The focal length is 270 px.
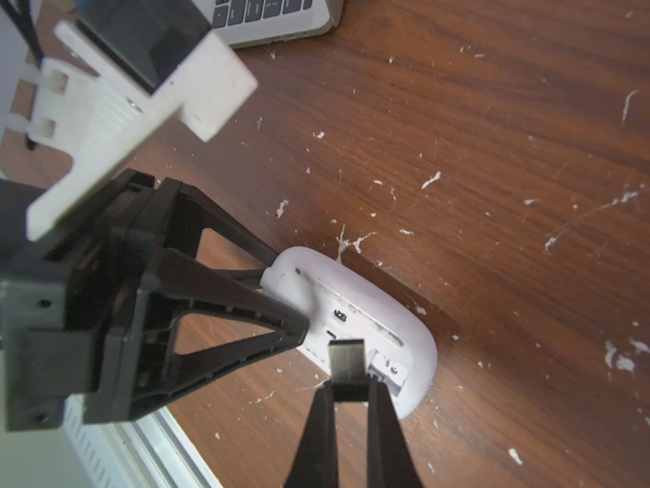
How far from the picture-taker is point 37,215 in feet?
0.312

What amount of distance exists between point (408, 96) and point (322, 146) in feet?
0.207

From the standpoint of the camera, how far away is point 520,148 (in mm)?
137

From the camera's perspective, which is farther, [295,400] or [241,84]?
[295,400]

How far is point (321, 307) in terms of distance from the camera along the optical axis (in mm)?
149

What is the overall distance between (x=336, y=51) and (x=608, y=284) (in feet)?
0.666

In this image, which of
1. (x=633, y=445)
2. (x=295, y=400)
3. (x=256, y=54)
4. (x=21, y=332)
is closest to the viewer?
(x=21, y=332)

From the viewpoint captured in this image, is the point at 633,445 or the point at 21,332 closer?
the point at 21,332

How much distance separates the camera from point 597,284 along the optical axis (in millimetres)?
119

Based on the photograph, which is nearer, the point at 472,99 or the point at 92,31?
the point at 92,31

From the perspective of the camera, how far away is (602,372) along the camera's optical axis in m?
0.116

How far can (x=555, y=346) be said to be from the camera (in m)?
0.125

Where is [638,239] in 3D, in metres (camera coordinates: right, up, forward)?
(0.141, 0.002, 0.113)

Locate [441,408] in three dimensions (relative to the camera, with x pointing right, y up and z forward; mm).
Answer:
(65, -85, 147)

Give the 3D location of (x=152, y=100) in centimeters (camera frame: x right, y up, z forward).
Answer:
(-5.9, 4.6, 9.8)

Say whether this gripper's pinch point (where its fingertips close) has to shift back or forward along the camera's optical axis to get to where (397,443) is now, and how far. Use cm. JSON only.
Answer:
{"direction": "back", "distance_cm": 2.9}

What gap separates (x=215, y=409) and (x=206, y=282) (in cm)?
16.6

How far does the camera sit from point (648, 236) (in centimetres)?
11.2

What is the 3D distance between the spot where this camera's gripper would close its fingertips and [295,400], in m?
0.113

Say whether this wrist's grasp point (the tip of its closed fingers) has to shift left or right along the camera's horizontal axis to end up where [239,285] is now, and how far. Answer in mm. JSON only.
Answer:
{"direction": "left", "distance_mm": 44}

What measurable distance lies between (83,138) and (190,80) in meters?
0.044

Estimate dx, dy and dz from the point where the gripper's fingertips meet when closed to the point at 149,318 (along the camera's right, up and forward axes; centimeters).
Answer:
(-7.0, 2.6, 0.9)

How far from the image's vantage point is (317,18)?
0.628 ft

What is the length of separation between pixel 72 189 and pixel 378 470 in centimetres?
12.3

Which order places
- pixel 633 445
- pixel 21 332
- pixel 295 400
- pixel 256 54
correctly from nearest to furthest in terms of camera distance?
pixel 21 332, pixel 633 445, pixel 295 400, pixel 256 54

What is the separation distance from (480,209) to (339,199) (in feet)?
0.279

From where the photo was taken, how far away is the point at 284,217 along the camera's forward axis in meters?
0.205
